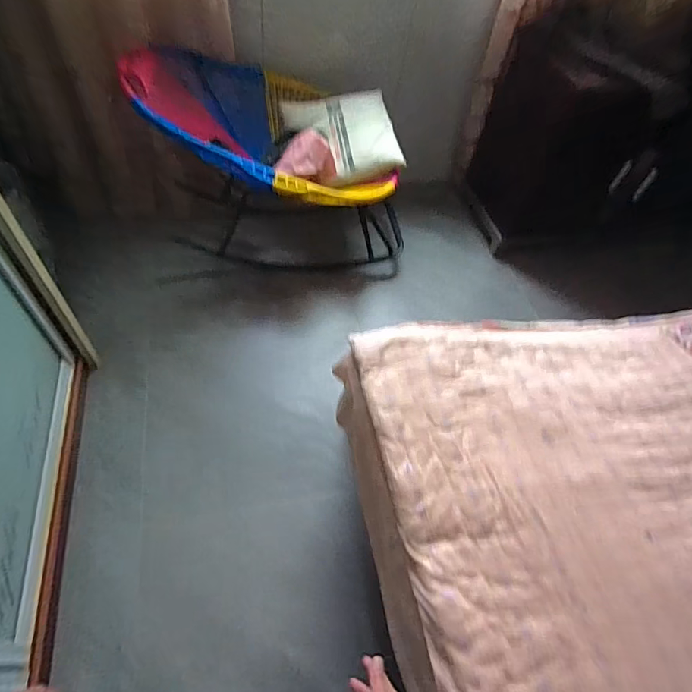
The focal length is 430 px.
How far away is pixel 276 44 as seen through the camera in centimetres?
169.2

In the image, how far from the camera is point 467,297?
6.638 ft

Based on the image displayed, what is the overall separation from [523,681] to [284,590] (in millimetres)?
729

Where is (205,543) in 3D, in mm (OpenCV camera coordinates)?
(-411, 577, 1268)

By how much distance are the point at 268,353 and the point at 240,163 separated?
26.63 inches

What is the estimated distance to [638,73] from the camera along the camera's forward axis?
1.658m

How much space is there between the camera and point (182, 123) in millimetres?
1610

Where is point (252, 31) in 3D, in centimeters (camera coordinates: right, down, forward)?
(-35.3, -118.5, 163.6)

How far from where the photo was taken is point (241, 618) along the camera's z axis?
1186 mm

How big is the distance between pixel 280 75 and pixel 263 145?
0.892 feet

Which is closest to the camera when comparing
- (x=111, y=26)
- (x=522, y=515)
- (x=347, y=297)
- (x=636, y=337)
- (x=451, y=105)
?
(x=522, y=515)

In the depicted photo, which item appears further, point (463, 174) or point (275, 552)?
point (463, 174)

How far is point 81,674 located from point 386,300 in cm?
159.3

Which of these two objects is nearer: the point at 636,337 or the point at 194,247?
the point at 636,337

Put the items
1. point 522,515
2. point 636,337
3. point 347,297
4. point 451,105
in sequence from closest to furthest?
point 522,515
point 636,337
point 347,297
point 451,105

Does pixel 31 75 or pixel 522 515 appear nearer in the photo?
pixel 522 515

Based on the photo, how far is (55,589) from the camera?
3.710 feet

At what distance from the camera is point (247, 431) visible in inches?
58.61

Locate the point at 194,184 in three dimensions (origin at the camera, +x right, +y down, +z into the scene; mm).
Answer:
(-692, -738, 1987)

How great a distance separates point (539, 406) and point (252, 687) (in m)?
1.002

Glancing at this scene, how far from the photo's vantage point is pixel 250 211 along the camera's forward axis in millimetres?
1766

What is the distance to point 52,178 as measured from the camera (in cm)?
171.8

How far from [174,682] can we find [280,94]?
1.979m
